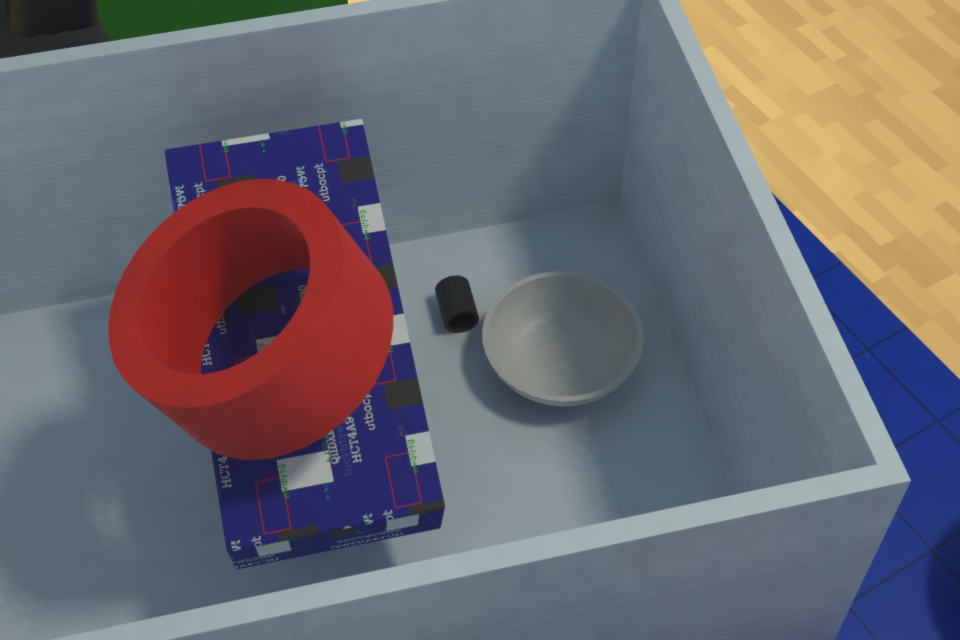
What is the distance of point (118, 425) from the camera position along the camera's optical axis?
69.6 centimetres

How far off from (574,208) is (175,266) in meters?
0.286

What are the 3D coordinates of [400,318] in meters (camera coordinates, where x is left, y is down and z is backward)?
(0.035, -0.001, -0.604)

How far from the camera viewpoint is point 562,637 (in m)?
0.521

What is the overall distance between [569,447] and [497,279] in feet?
0.375

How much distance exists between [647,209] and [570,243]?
0.057 meters

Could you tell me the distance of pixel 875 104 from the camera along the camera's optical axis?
6.206ft

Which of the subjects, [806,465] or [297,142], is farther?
[297,142]

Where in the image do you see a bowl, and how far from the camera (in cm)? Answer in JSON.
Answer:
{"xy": [562, 338], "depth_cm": 72.1}

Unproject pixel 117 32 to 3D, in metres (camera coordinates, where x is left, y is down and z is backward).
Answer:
(0.323, -0.256, -1.210)

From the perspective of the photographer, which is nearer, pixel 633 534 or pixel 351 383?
pixel 633 534

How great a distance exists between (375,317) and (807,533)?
184mm

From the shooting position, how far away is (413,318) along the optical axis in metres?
0.735

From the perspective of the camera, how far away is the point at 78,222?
0.698 m

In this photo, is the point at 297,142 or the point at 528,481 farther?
the point at 528,481

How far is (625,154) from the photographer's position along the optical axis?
0.750 metres

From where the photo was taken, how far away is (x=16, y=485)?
0.676m

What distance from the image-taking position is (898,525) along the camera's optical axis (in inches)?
25.99
